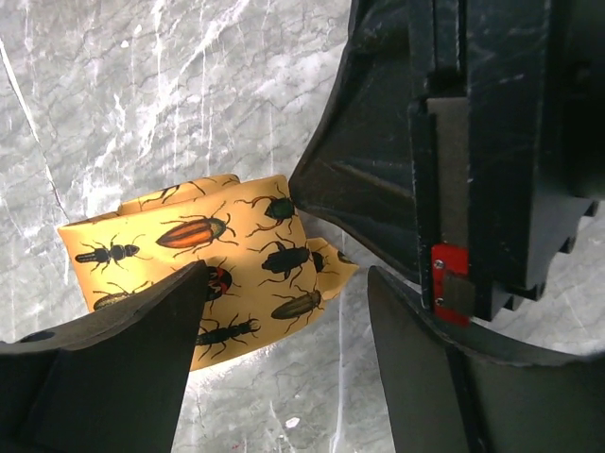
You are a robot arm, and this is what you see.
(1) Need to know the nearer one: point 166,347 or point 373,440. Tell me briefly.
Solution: That's point 166,347.
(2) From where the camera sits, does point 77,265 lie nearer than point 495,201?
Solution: No
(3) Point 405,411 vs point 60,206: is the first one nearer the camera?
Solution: Yes
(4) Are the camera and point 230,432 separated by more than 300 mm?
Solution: No
